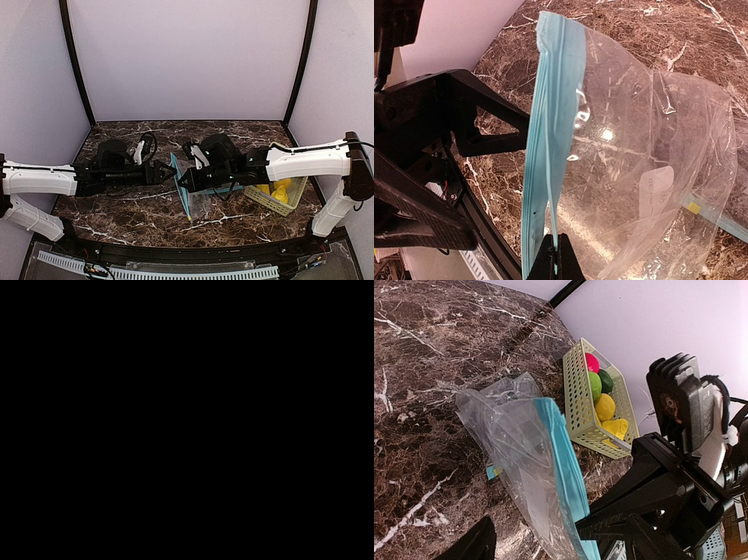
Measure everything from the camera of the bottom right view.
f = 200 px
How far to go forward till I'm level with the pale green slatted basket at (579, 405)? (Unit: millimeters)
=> 330 millimeters
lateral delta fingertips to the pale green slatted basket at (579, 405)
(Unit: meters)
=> right: 0.044 meters
